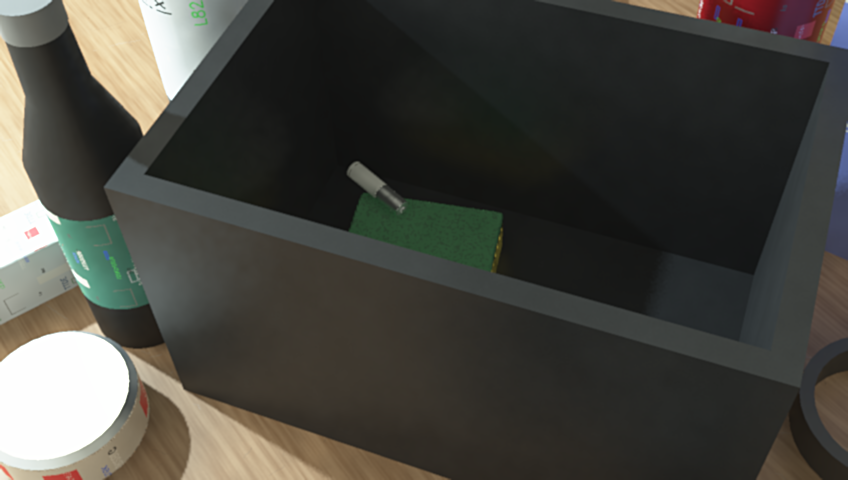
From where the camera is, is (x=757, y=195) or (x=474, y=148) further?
(x=474, y=148)

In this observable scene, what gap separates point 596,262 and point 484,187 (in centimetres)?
8.5

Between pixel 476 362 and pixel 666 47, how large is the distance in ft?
0.64

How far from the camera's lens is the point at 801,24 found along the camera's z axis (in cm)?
59.7

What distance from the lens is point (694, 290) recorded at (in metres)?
0.62

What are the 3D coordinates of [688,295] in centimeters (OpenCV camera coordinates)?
(15.7, 3.3, 61.6)

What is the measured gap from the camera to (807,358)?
23.22 inches

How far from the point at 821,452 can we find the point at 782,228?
122 millimetres

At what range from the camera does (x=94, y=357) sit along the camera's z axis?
1.844 ft

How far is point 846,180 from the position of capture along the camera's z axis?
592mm

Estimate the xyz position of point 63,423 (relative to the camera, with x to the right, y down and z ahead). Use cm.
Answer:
(-18.6, 9.5, 53.6)

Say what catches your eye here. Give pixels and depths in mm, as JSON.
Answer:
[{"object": "bottle", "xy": [78, 163], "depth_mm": 494}, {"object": "battery", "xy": [377, 188], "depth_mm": 623}]

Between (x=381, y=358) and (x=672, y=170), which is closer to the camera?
(x=381, y=358)

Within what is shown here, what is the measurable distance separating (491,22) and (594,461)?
0.770 feet

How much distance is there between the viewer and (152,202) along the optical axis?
0.45m

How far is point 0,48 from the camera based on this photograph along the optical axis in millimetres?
785

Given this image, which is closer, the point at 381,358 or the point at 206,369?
the point at 381,358

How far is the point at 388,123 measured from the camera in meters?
0.64
